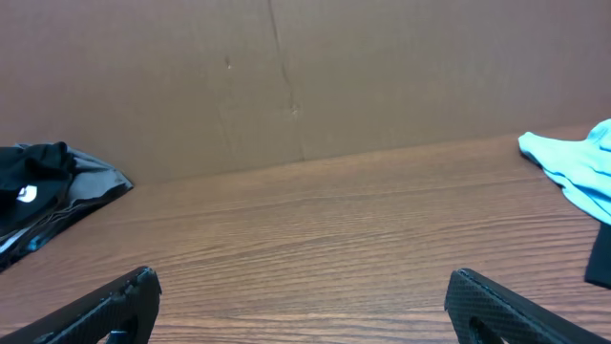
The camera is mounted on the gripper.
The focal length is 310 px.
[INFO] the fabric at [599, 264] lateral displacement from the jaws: right by 28 cm
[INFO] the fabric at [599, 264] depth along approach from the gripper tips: 15 cm
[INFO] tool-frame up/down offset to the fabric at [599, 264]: down by 13 cm
